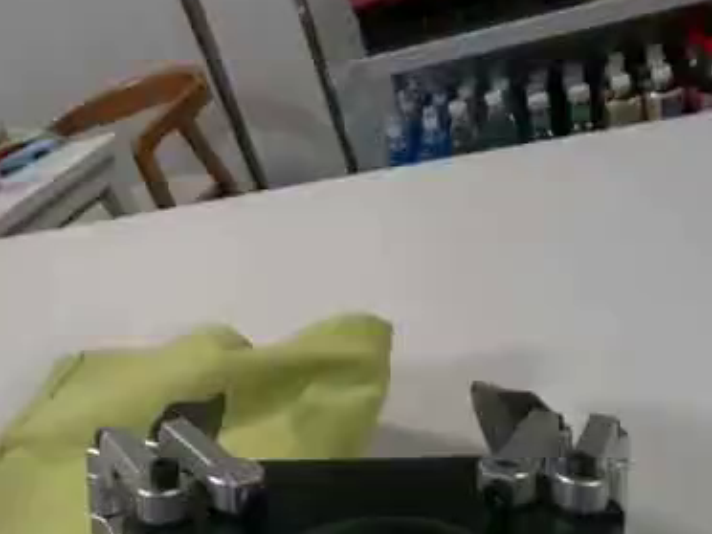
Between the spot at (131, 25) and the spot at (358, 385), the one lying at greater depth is the spot at (131, 25).
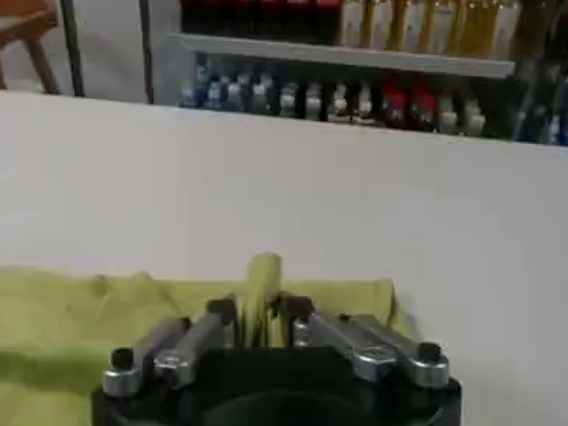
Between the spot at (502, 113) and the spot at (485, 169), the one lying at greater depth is the spot at (502, 113).
